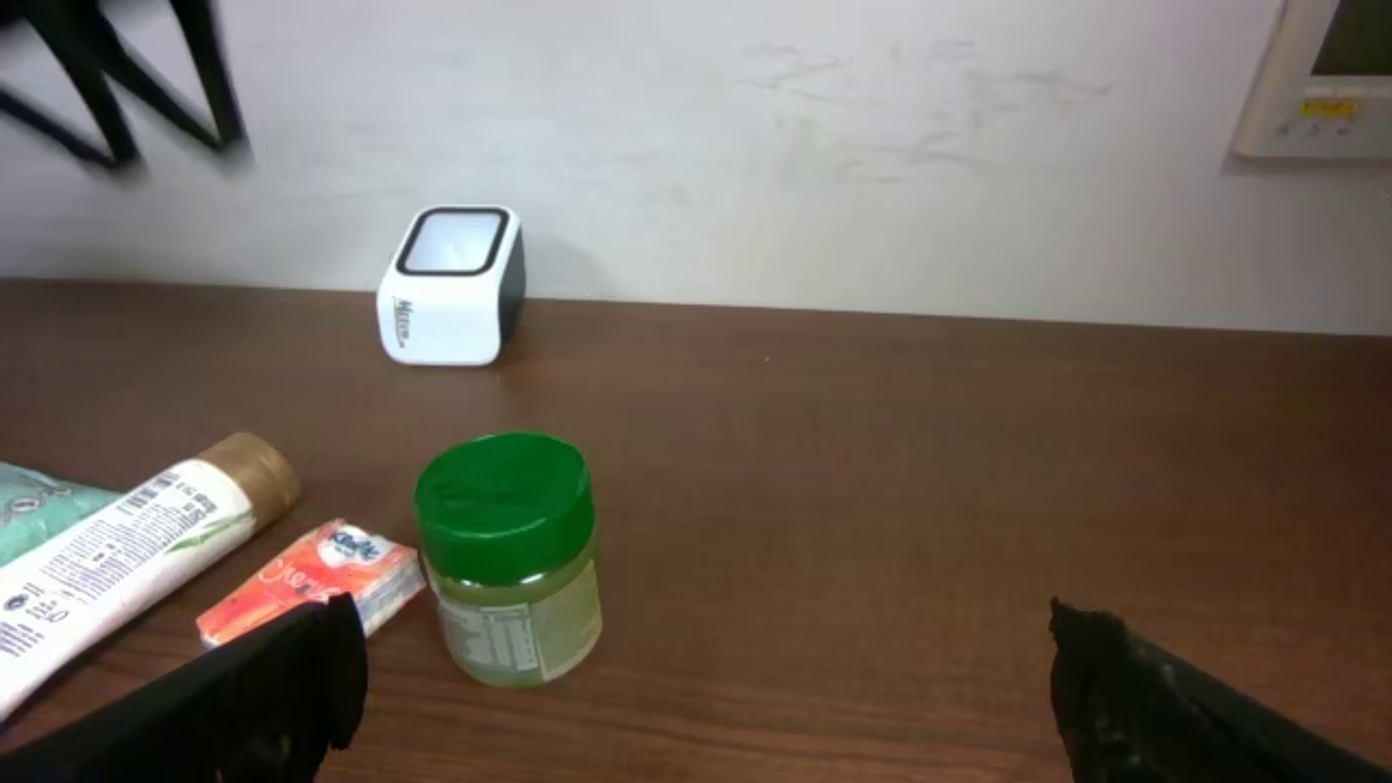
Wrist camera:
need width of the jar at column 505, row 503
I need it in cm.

About 6.2 cm.

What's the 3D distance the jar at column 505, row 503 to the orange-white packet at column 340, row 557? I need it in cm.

About 11.0 cm.

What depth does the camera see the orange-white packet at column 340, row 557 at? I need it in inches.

About 12.3 in.

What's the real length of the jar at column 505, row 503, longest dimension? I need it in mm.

About 100 mm.

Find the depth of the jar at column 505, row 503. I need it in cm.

About 25.7 cm.

